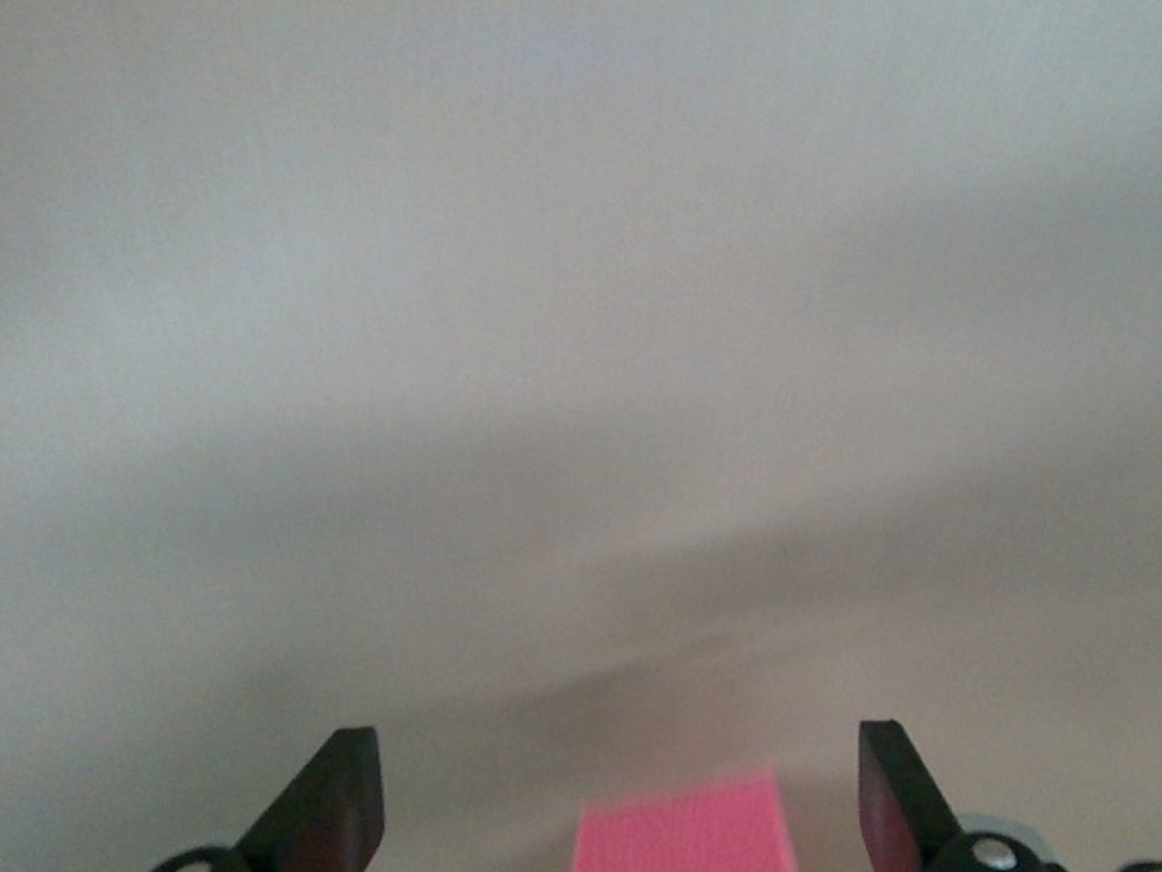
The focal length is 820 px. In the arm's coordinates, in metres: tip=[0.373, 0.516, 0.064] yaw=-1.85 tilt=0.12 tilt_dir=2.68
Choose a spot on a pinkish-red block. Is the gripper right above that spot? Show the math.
Pinkish-red block: at (694, 864)
Spot straight below the gripper: (641, 595)
Offset right in the picture ≈ 0.014 m
Offset up in the picture ≈ -0.041 m
Picture right, in the arm's axes = (cos(yaw), sin(yaw)) = (cos(-1.85), sin(-1.85)) = (-0.276, -0.961)
Picture up, in the arm's axes = (-sin(yaw), cos(yaw)) = (0.961, -0.276)
Move = offset right × picture right + offset up × picture up = 0.014 × (-0.276, -0.961) + (-0.041) × (0.961, -0.276) = (-0.043, -0.002) m
New position = tip + move = (0.373, 0.516) + (-0.043, -0.002) = (0.330, 0.514) m
Length of the move = √((-0.043)² + (-0.002)²) = 0.043 m
Lined up (within 0.02 m)? 0.043 ≥ 0.02, so no
